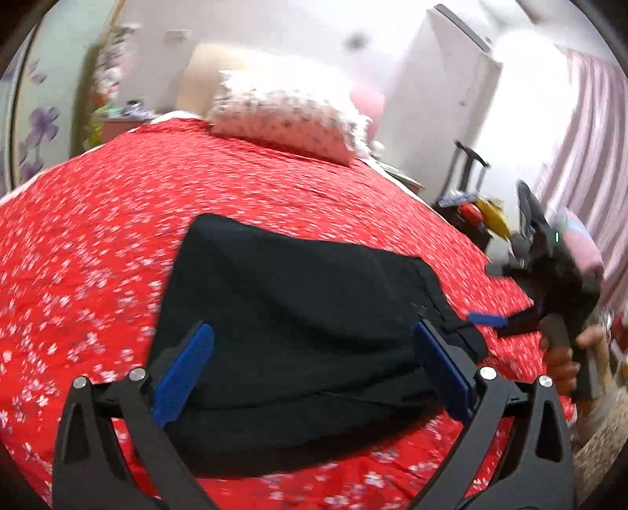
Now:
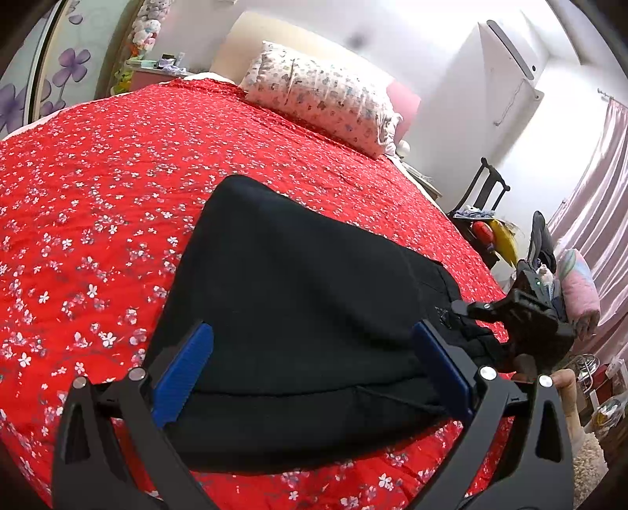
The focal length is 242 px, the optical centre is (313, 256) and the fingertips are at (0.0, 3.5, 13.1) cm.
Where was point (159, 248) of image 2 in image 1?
[144, 293]
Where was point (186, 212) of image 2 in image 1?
[164, 256]
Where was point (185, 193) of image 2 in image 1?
[162, 239]
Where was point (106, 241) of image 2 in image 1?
[98, 293]
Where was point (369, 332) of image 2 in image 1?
[346, 338]
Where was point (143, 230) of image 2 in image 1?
[128, 279]
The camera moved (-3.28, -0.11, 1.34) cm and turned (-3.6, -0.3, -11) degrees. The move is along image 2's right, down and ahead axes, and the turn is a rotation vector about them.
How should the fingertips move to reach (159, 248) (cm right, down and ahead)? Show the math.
In image 1: (144, 293)
Lens distortion: too large to triangulate
Estimated depth ≈ 18.0 cm
Right of the camera ≈ -13.4 cm
Down from the camera ≈ -0.7 cm
Offset = (right, down, depth) - fingertips = (-13.4, -0.7, 18.0) - (0.0, 3.5, 13.1) = (-13.4, -4.2, 4.9) cm
Would closing now pinch that exact spot? no
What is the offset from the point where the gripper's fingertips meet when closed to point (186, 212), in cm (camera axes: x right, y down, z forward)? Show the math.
In image 1: (164, 256)
Lens distortion: too large to triangulate
Estimated depth ≈ 23.5 cm
Right of the camera ≈ -13.9 cm
Down from the camera ≈ -4.9 cm
Offset = (right, down, depth) - fingertips = (-13.9, -4.9, 23.5) - (0.0, 3.5, 13.1) = (-13.9, -8.4, 10.4) cm
Would closing now pinch that exact spot? no
